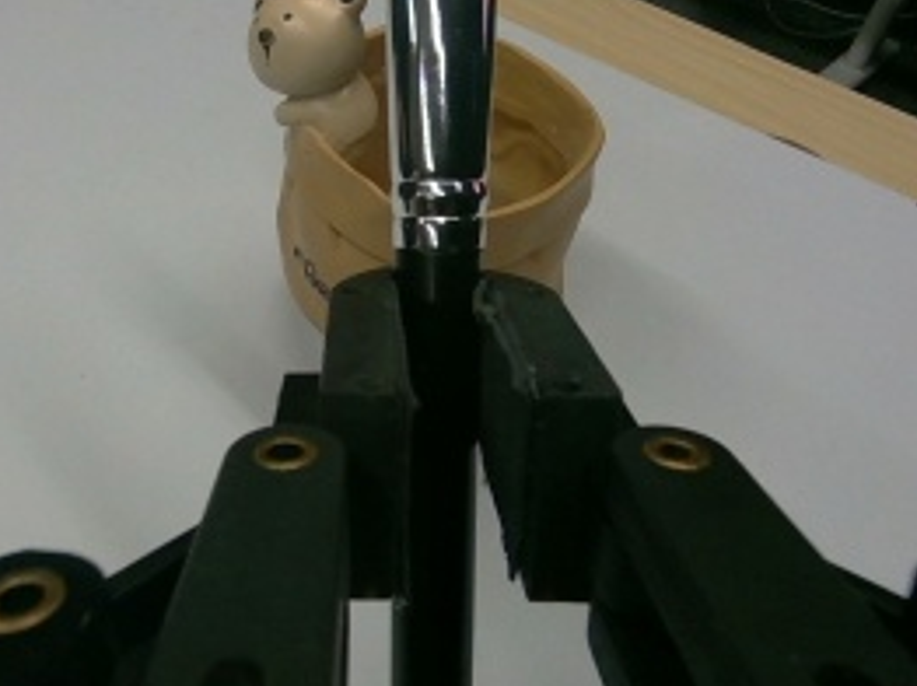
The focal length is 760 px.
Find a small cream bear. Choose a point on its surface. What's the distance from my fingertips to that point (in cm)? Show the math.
Where the fingertips would meet: at (433, 333), depth ≈ 11.2 cm
Small cream bear: at (306, 40), depth ≈ 16.5 cm
Ahead = object depth - fingertip depth = 16.5 - 11.2 = 5.3 cm
Right of the fingertips ≈ -2.3 cm
Down from the fingertips ≈ -6.1 cm
Total distance = √(ahead² + right² + down²) = √(5.3² + (-2.3)² + (-6.1)²) = 8.4 cm
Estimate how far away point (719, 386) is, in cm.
22.2
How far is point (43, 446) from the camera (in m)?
0.207
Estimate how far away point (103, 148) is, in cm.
29.1
